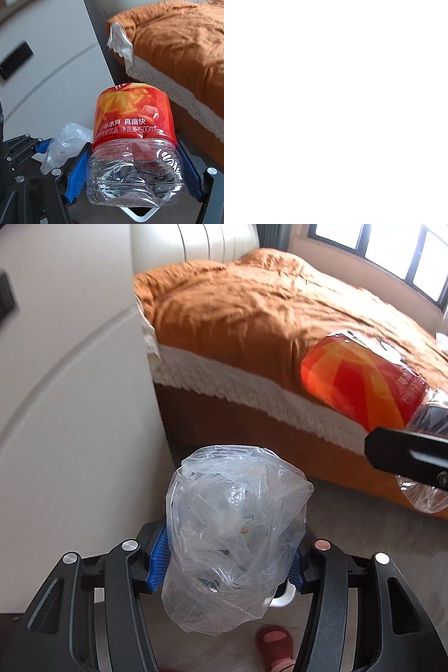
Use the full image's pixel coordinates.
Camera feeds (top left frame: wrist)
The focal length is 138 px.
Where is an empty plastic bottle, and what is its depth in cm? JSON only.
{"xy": [134, 142], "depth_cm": 8.4}
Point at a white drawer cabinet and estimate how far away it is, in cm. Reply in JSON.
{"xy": [29, 57], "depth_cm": 18.0}
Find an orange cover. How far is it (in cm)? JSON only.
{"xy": [223, 53], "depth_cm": 33.2}
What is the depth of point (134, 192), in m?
0.07
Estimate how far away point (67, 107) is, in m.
0.31
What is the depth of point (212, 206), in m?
0.04
